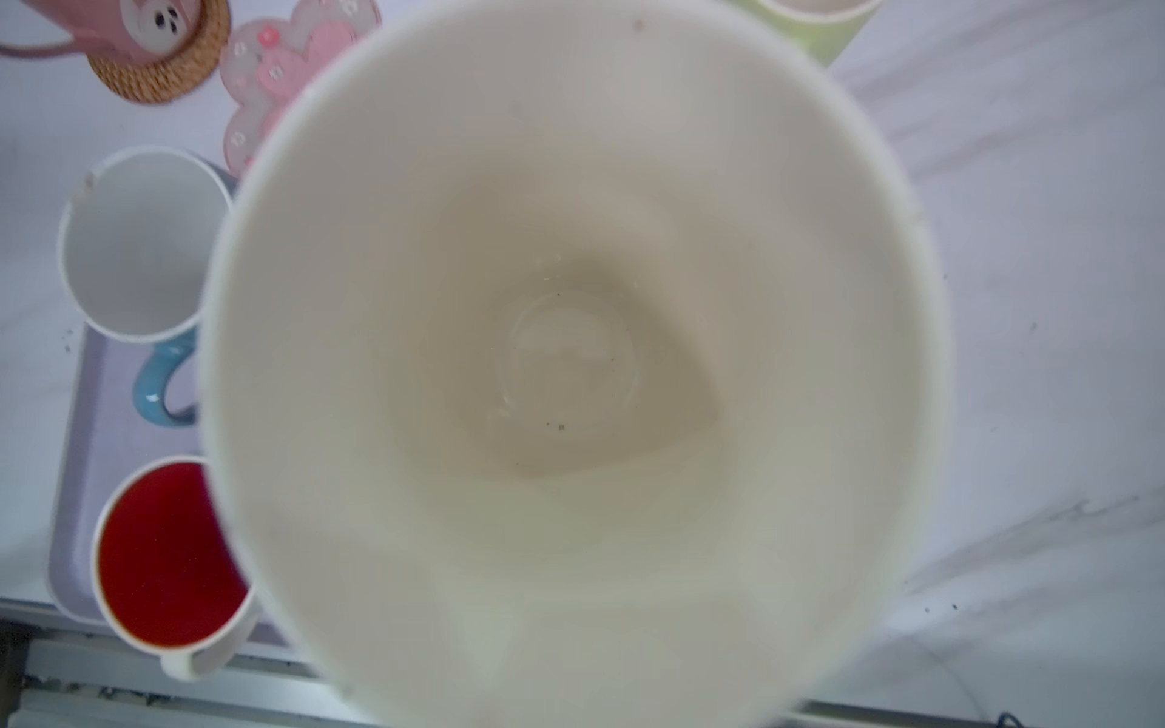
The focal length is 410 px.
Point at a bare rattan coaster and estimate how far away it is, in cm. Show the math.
Position in the image: (159, 82)
Edges: (109, 88), (230, 29)
Apparent span = √((230 − 109)² + (88 − 29)²) = 135 px
Physical span ≈ 9.7 cm
Depth = focal length × physical span ÷ apparent span = 410 × 9.7 ÷ 135 = 29.5 cm
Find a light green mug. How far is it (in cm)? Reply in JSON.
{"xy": [819, 26], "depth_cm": 17.0}
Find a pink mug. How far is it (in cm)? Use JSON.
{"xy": [135, 31], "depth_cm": 26.2}
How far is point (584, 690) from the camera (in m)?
0.062
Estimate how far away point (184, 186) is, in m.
0.190
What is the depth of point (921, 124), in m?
0.275
